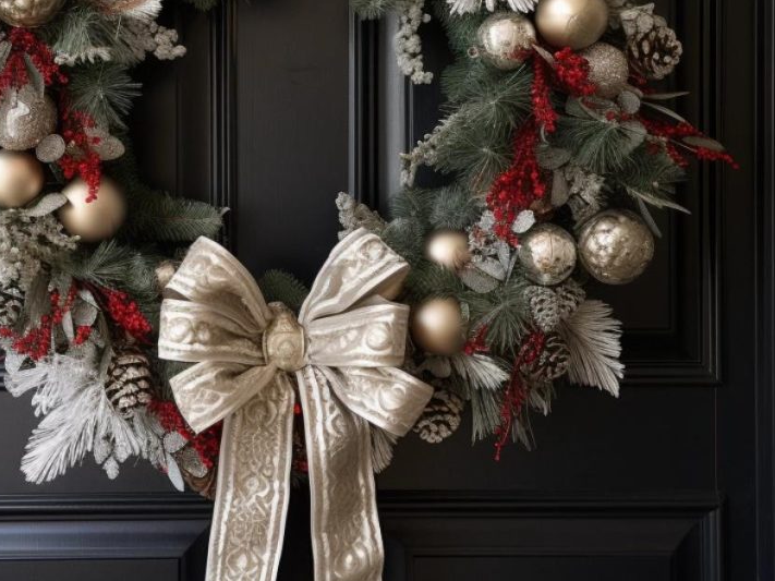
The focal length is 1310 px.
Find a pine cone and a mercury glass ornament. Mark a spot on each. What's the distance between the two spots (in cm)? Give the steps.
Pine cone: pixel (129, 383), depth ≈ 124.0 cm
Mercury glass ornament: pixel (615, 247), depth ≈ 126.1 cm
Gap in the image plane ≈ 48.4 cm
Depth gap = 126.1 - 124.0 = 2.1 cm
Straight-line distance = √(gap in the image plane² + depth gap²) = √(48.4² + 2.1²) = 48.4 cm
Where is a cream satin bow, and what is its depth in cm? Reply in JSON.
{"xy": [259, 445], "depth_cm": 129.6}
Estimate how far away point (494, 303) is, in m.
1.275
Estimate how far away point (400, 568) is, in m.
1.406
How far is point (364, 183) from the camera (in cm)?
142.9
